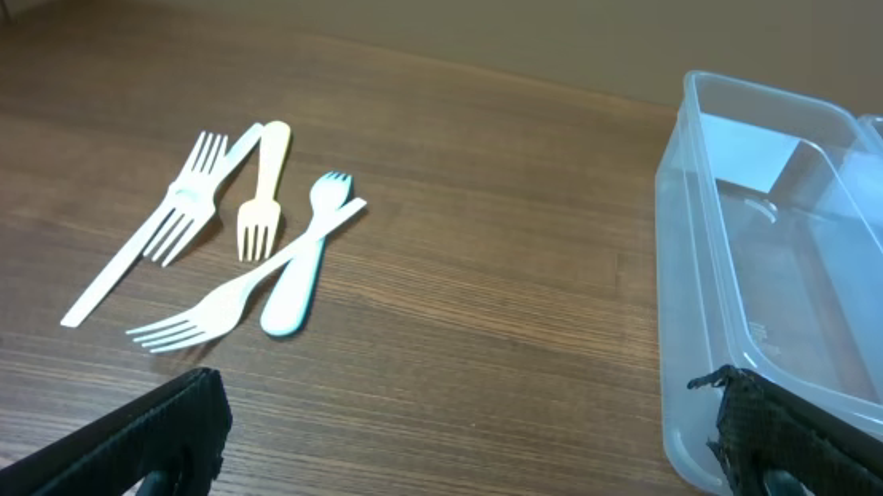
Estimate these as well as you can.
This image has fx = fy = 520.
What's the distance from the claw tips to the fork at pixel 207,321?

0.235 meters

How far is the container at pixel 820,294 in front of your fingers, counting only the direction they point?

0.243 meters

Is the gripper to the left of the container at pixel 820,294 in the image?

Yep

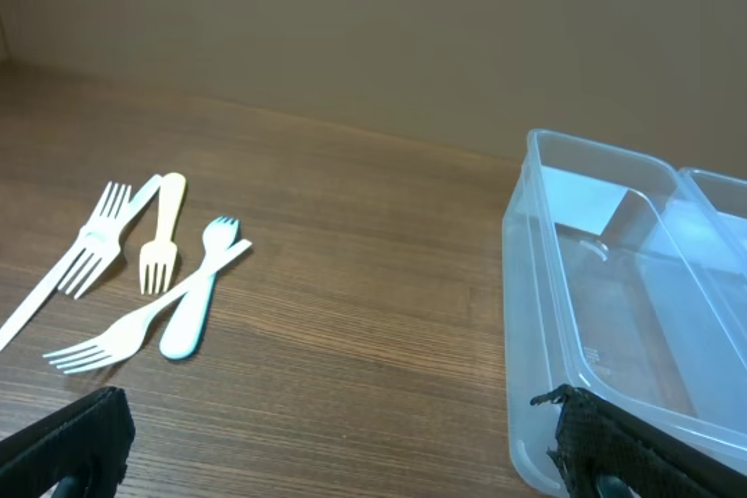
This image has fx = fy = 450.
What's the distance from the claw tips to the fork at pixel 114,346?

0.235 meters

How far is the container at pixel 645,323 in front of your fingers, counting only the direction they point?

0.243 meters

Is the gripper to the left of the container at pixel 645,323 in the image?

Yep

